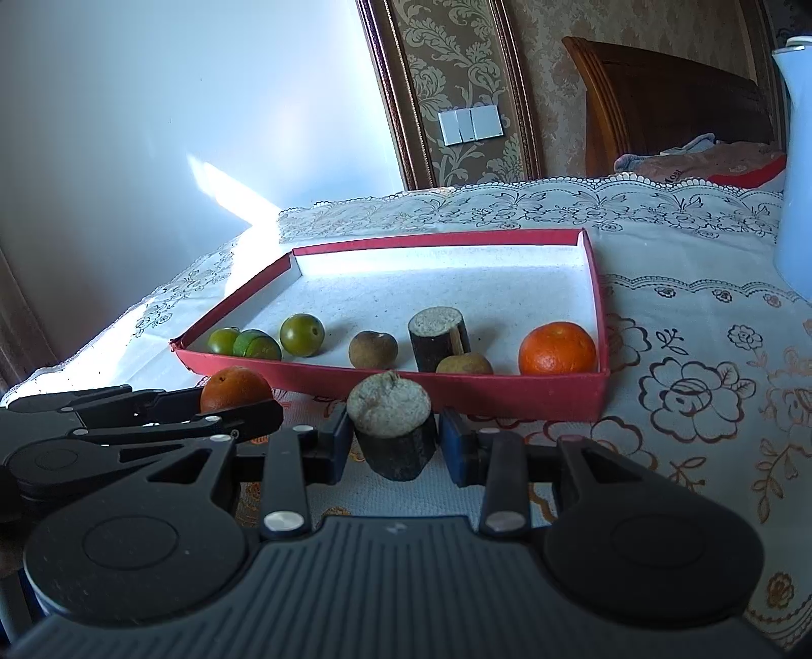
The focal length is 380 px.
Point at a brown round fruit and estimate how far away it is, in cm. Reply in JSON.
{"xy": [472, 362], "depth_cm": 19.6}
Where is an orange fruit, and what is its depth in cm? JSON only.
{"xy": [553, 349], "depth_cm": 18.1}
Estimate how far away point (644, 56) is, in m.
0.891
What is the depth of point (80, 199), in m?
0.731
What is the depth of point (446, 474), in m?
0.172
